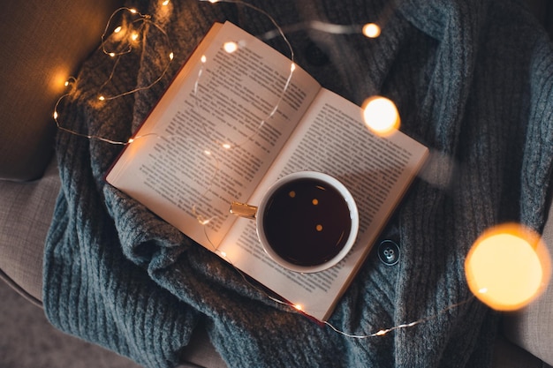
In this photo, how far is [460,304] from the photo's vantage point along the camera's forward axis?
0.71m

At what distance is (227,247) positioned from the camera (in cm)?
75

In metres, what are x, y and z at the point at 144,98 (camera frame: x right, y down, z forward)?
(-0.20, -0.13, 0.78)

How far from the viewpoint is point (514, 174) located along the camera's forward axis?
771mm

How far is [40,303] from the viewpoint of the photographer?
846 millimetres

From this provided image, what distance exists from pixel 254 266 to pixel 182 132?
0.23 meters

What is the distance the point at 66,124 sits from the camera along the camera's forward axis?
31.1 inches

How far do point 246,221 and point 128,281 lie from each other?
7.7 inches

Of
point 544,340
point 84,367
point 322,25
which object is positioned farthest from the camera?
point 84,367

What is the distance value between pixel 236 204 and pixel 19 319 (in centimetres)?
73

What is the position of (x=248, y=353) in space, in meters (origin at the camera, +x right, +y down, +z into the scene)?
(-0.04, 0.25, 0.75)

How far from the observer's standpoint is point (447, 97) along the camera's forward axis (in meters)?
0.74

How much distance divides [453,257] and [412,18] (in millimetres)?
359

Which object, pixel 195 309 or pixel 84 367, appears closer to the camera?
pixel 195 309

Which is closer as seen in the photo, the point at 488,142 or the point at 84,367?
the point at 488,142

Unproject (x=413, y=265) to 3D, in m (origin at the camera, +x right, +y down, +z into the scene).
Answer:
(0.19, 0.11, 0.71)

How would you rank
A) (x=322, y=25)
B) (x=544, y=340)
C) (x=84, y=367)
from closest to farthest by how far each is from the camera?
(x=544, y=340) < (x=322, y=25) < (x=84, y=367)

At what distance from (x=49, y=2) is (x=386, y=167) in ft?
1.73

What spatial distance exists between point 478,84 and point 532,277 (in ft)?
0.96

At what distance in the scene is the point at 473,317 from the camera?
736 millimetres

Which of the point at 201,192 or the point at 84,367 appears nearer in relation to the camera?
the point at 201,192

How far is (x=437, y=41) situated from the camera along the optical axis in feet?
2.63

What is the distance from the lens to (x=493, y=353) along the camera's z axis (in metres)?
0.78
